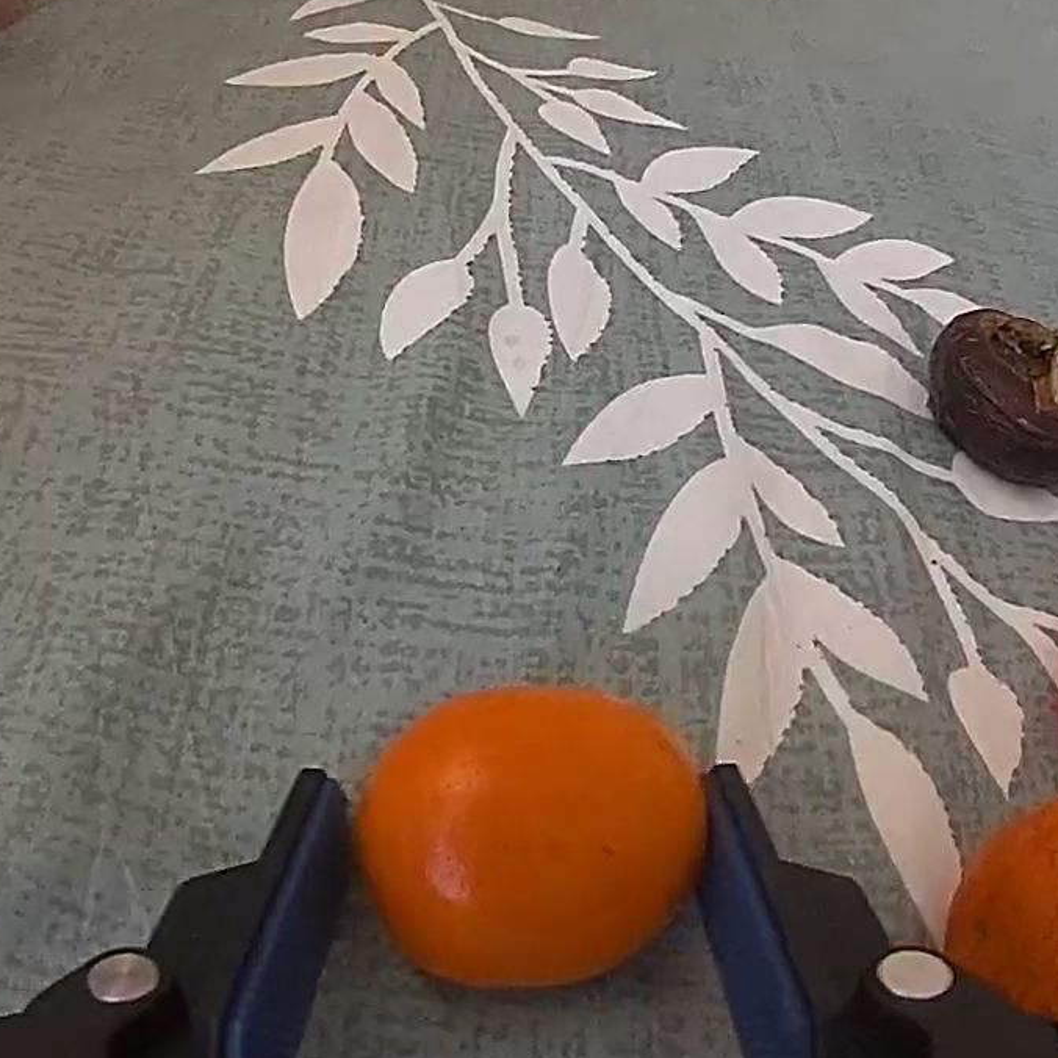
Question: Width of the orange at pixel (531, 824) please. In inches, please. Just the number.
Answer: 1.6

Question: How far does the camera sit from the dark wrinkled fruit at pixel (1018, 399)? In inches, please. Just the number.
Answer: 6.6

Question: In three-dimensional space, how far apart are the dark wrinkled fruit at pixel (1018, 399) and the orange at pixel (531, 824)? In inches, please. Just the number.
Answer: 5.1

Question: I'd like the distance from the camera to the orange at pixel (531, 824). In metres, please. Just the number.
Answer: 0.099

